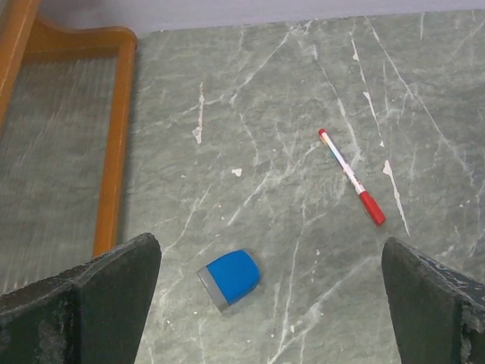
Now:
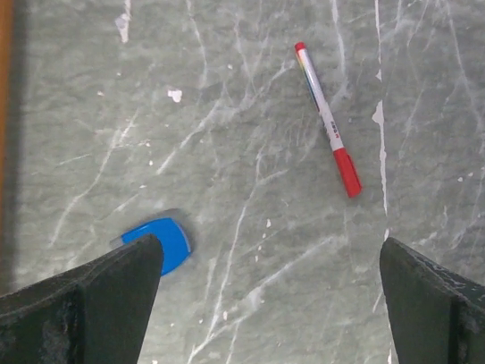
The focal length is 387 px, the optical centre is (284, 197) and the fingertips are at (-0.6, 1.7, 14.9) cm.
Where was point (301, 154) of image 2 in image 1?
[335, 200]
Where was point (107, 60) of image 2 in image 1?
[187, 155]
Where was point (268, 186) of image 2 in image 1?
[313, 225]
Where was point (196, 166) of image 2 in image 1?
[257, 217]
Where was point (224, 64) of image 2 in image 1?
[270, 149]
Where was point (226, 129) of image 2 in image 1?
[276, 190]
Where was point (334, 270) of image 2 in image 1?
[377, 283]
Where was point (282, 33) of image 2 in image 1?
[308, 126]
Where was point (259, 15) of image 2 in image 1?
[290, 118]
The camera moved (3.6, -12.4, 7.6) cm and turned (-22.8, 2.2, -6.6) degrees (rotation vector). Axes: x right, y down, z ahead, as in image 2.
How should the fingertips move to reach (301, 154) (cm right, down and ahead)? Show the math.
Match in image 1: (335, 200)
Lens distortion: small
Without the rotation = (335, 200) rotated by (22.8, -2.2, 6.6) degrees = (332, 44)
Parallax in y = 44 − 154 = -110 px
Pixels from centre = 44 − 197 = -153 px
Depth = (focal length × move down − pixels from centre × move ahead) / parallax = (387 × (-12.4) − (-153) × 7.6) / (-110) = (-4798.8 − (-1162.8)) / (-110) = -3636 / (-110) = 33.1 cm
Right of the camera = (x − centre x) × depth / focal length = (301 − 284) × 33.1 / 387 = 1.5 cm
Down from the camera = (y − centre y) × depth / focal length = (154 − 197) × 33.1 / 387 = -3.7 cm
From the fingertips = (right, down, depth) − fingertips = (1.5, -3.7, 33.1) − (-0.6, 1.7, 14.9) = (2.1, -5.4, 18.2) cm
If I closed now, would that point be between the fingertips? no
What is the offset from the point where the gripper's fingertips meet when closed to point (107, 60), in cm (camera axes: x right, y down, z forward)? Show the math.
Match in image 1: (187, 155)
Lens distortion: small
Without the rotation = (187, 155) rotated by (22.8, -2.2, 6.6) degrees = (172, -33)
Parallax in y = -33 − 60 = -93 px
Pixels from centre = -33 − 197 = -230 px
Depth = (focal length × move down − pixels from centre × move ahead) / parallax = (387 × (-12.4) − (-230) × 7.6) / (-93) = (-4798.8 − (-1748)) / (-93) = -3050.8 / (-93) = 32.8 cm
Right of the camera ≈ -15.2 cm
Down from the camera ≈ -11.7 cm
From the fingertips = (right, down, depth) − fingertips = (-15.2, -11.7, 32.8) − (-0.6, 1.7, 14.9) = (-14.6, -13.4, 17.9) cm
If I closed now, would that point be between the fingertips? no
